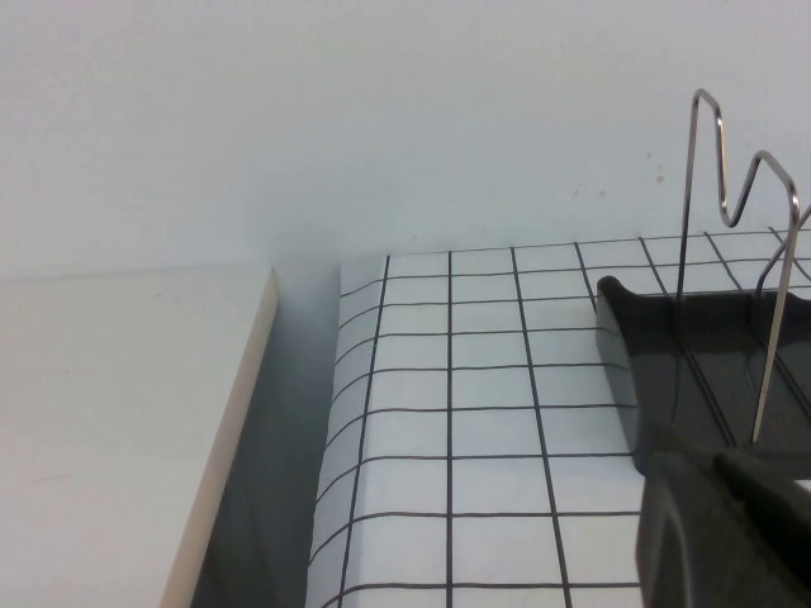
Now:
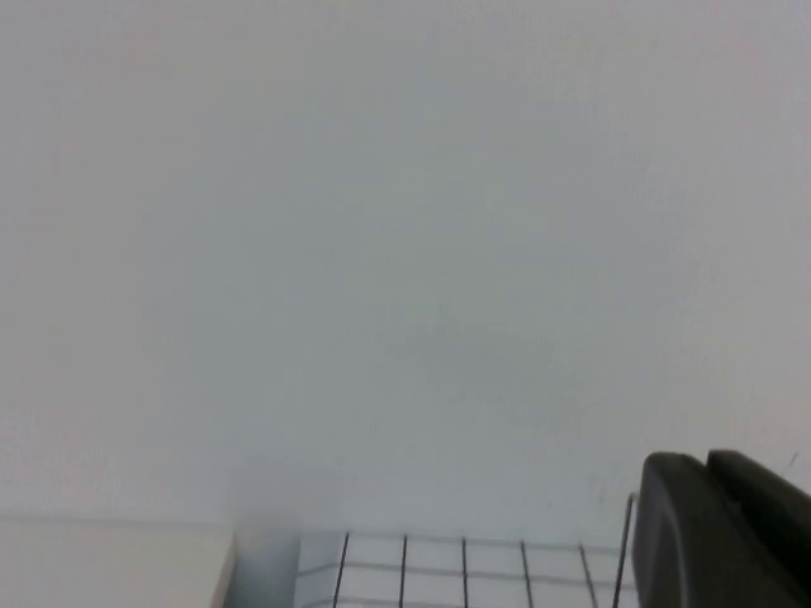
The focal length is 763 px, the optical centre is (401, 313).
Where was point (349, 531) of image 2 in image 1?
[389, 253]
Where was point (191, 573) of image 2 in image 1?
[231, 302]
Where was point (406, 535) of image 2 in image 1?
[450, 251]
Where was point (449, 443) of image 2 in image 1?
[484, 136]
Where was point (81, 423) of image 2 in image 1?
[89, 163]
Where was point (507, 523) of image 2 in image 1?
[557, 222]
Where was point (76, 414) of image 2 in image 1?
[81, 153]
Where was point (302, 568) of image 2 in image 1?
[344, 290]
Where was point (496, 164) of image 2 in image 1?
out of view
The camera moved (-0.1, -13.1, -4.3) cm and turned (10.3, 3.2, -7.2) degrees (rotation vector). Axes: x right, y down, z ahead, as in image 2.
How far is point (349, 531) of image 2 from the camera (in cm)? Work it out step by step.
Match in image 1: (389, 253)
Lens distortion: small
Without the rotation = (389, 253) rotated by (-10.3, -3.2, 7.2) degrees = (345, 387)
Disparity in y = 387 − 531 = -144 px
Pixels from centre = 387 − 313 = 74 px
Depth = (focal length × move down − pixels from centre × move ahead) ÷ disparity = (763 × (-13.1) − 74 × (-4.3)) ÷ (-144) = (-9995.3 − (-318.2)) ÷ (-144) = -9677.1 ÷ (-144) = 67.2 cm
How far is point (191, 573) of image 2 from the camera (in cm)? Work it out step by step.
Match in image 1: (231, 302)
Lens distortion: small
Without the rotation = (231, 302) rotated by (-10.3, -3.2, 7.2) degrees = (178, 416)
Disparity in y = 416 − 573 = -157 px
Pixels from centre = 416 − 313 = 103 px
Depth = (focal length × move down − pixels from centre × move ahead) ÷ disparity = (763 × (-13.1) − 103 × (-4.3)) ÷ (-157) = (-9995.3 − (-442.9)) ÷ (-157) = -9552.4 ÷ (-157) = 60.8 cm
